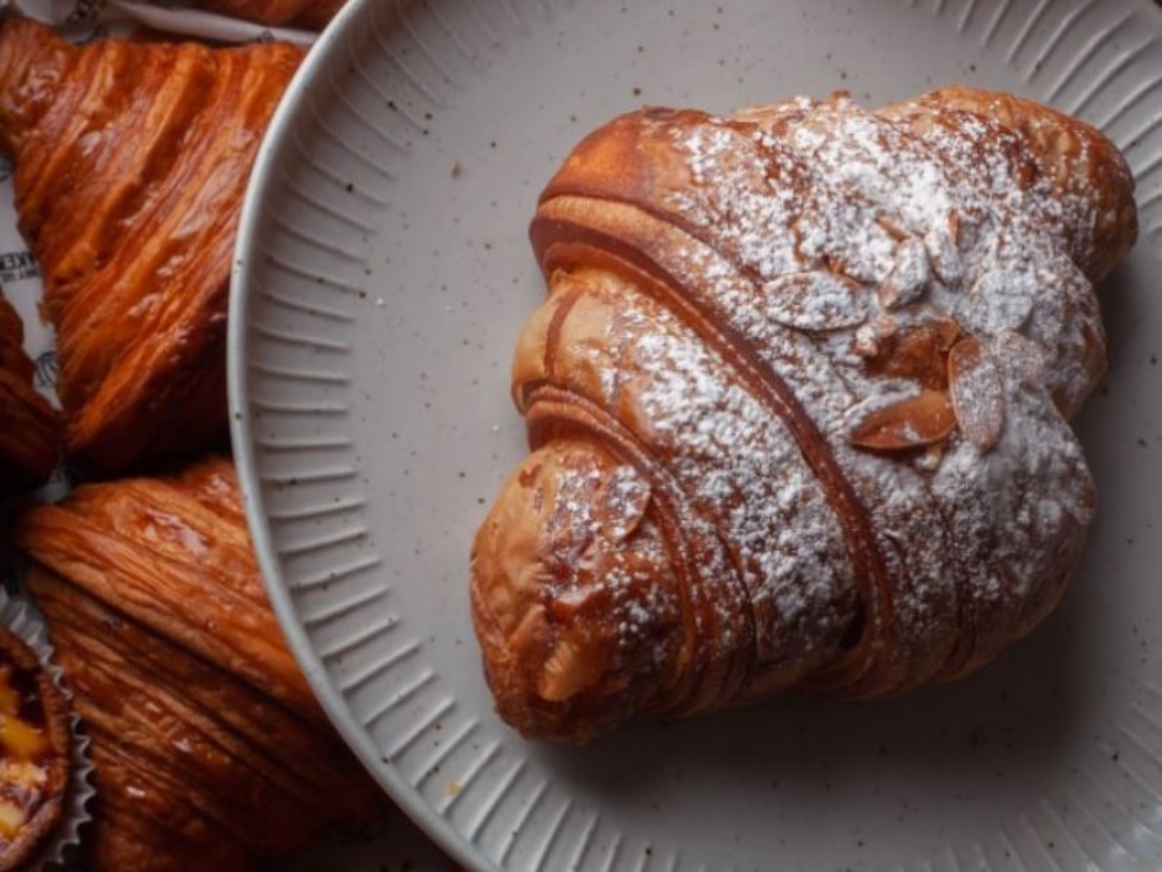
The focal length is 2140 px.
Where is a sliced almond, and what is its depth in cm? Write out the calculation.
Position in the image: (976, 393)
Endpoints: (966, 337), (986, 449)
Size in pixels = √((986 - 966)² + (449 - 337)²) = 114 px
True size ≈ 1.9 cm
Depth = focal length × true size / size in pixels = 2140 × 1.9 / 114 = 35.7 cm
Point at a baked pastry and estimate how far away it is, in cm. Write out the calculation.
Position in the image: (796, 407)
Endpoints: (506, 715), (1063, 116)
Size in pixels = √((1063 - 506)² + (715 - 116)²) = 818 px
True size ≈ 13.9 cm
Depth = focal length × true size / size in pixels = 2140 × 13.9 / 818 = 36.4 cm
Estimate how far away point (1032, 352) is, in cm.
37.2
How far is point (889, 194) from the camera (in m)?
0.371
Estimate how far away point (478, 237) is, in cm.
40.4
